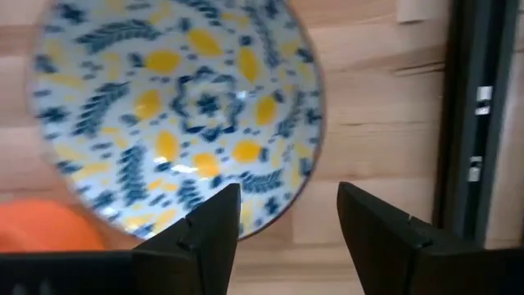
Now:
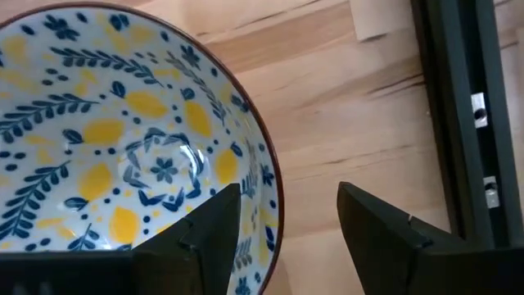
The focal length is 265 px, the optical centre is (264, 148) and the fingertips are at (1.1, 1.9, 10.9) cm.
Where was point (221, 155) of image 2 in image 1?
[262, 100]
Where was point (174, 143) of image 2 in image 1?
[221, 83]
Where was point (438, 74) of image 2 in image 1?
[458, 64]
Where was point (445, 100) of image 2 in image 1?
[458, 87]
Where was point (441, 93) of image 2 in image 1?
[456, 81]
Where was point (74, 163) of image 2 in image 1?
[133, 84]
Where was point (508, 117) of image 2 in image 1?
[503, 112]
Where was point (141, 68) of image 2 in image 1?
[211, 10]
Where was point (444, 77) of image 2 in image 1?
[463, 67]
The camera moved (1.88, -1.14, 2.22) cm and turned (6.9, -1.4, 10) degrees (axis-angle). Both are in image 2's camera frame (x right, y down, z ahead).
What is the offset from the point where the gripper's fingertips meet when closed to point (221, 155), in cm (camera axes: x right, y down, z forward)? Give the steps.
In image 1: (262, 100)
Lens distortion: small
Corrected for the turn = (262, 100) rotated by (-6.9, 1.4, -10) degrees = (263, 133)
Disparity in x = 263 - 221 = 42 px
Pixels from centre = 263 - 264 = -1 px
Depth = (focal length * move right - pixels from centre * move ahead) / disparity = (265 * 1.88 - (-1) * 2.22) / 42 = (498.2 - (-2.22)) / 42 = 500.42 / 42 = 11.9 cm
Right of the camera = (x - centre x) * depth / focal length = (221 - 264) * 11.9 / 265 = -1.9 cm
Down from the camera = (y - centre y) * depth / focal length = (155 - 148) * 11.9 / 265 = 0.3 cm
Offset = (right, down, depth) - fingertips = (-1.9, 0.3, 11.9) - (1.1, 1.9, 10.9) = (-3.0, -1.6, 1.0) cm
Between the fingers? maybe
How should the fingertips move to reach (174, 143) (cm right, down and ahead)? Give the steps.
In image 1: (221, 83)
Lens distortion: small
Corrected for the turn = (221, 83) rotated by (-6.9, 1.4, -10) degrees = (221, 124)
Disparity in x = 221 - 174 = 47 px
Pixels from centre = 221 - 264 = -43 px
Depth = (focal length * move right - pixels from centre * move ahead) / disparity = (265 * 1.88 - (-43) * 2.22) / 47 = (498.2 - (-95.46)) / 47 = 593.66 / 47 = 12.6 cm
Right of the camera = (x - centre x) * depth / focal length = (174 - 264) * 12.6 / 265 = -4.3 cm
Down from the camera = (y - centre y) * depth / focal length = (143 - 148) * 12.6 / 265 = -0.2 cm
Offset = (right, down, depth) - fingertips = (-4.3, -0.2, 12.6) - (1.1, 1.9, 10.9) = (-5.4, -2.1, 1.7) cm
Between the fingers? no
